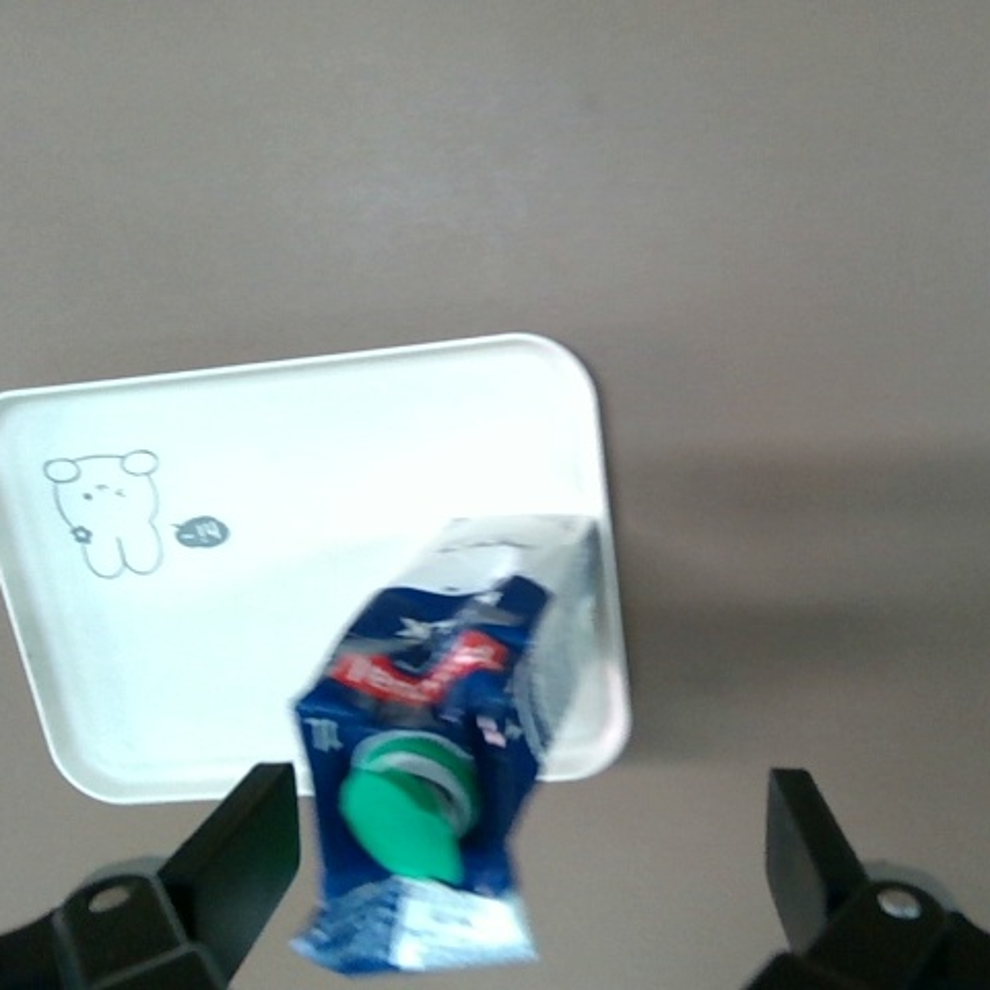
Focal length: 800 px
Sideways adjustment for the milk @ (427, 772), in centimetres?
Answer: 3 left
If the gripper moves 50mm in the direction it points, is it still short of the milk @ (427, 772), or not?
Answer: No.
